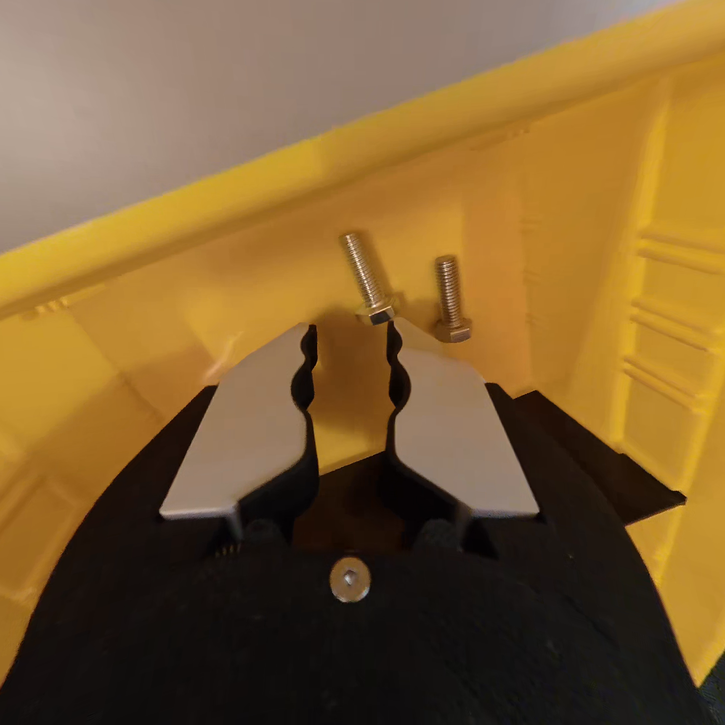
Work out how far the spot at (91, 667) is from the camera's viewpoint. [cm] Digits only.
4.3

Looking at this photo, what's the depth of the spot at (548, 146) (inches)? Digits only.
4.6

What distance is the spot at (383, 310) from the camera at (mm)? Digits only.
141

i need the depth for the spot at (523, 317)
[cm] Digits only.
16.8

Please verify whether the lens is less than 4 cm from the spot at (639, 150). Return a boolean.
False

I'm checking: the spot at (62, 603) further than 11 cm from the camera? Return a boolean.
False

